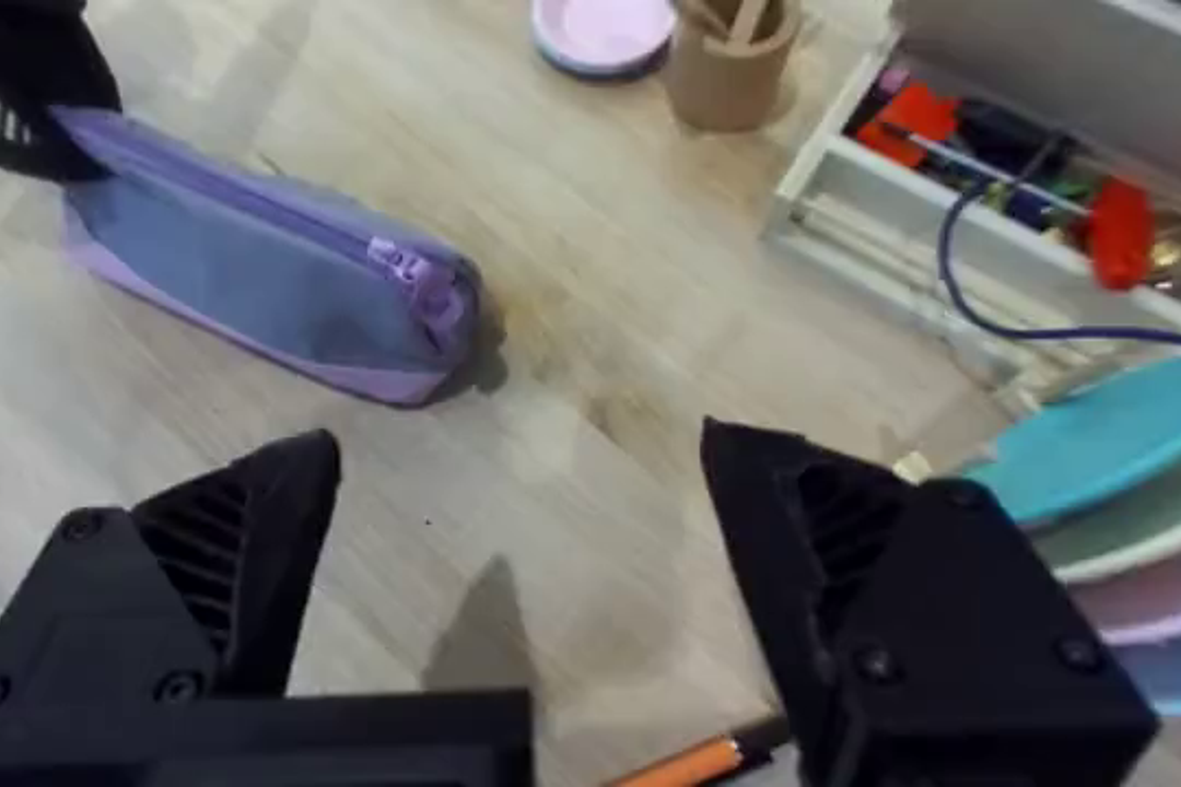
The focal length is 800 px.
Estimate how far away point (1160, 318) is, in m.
0.336
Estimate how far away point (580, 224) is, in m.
0.414
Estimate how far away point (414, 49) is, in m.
0.457
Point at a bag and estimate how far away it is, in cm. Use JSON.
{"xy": [329, 287], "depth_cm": 32.1}
